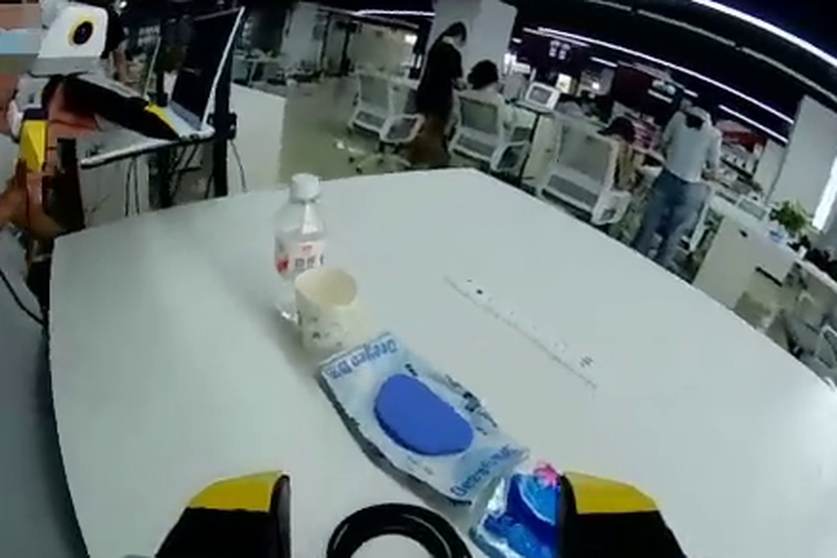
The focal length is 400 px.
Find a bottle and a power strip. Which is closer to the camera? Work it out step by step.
Bottle: at (298, 223), depth ≈ 41.9 cm
Power strip: at (572, 358), depth ≈ 52.8 cm
Depths: 41.9 < 52.8
Closer: bottle
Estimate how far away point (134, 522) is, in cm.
22.9
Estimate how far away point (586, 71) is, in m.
2.993
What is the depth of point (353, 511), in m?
0.299
